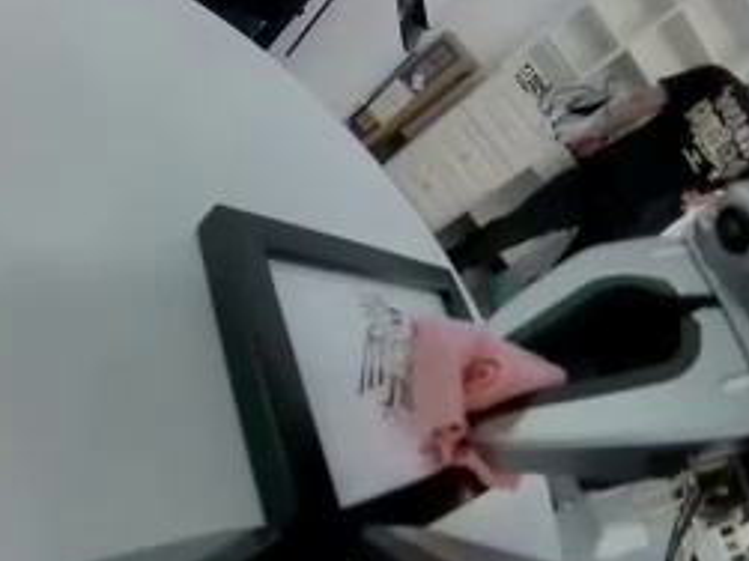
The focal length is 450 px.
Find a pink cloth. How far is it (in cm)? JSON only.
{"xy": [467, 374], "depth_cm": 14.5}
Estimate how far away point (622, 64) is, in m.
1.738
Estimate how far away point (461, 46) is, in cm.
164.1
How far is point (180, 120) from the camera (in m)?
0.172
